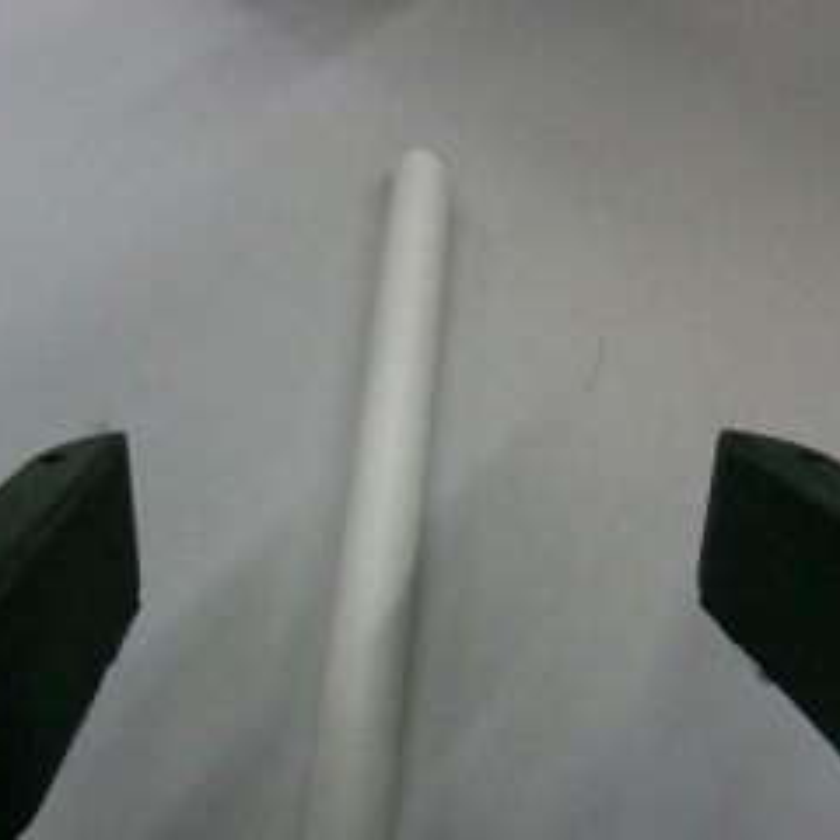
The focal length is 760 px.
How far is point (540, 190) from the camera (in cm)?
17.4
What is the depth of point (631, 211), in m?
0.173
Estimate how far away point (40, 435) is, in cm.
13.7
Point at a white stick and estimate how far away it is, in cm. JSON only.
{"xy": [358, 743], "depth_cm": 11.3}
